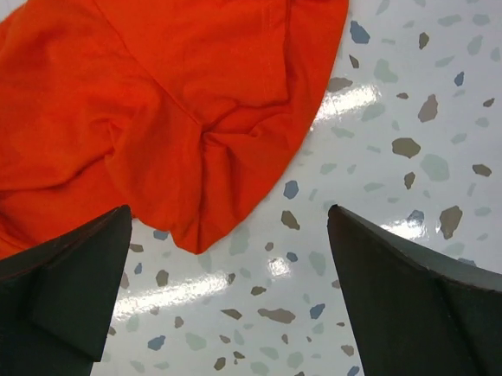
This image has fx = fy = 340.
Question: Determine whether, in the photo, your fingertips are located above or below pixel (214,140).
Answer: The fingertips appear below pixel (214,140) in the photo.

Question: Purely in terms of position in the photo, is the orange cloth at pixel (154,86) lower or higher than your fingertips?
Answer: In the photo, the orange cloth at pixel (154,86) appears higher than the fingertips.

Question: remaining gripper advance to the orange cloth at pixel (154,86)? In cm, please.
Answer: 14.7 cm more.

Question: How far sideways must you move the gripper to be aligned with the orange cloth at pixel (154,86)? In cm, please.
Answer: 6.1 cm left or so.

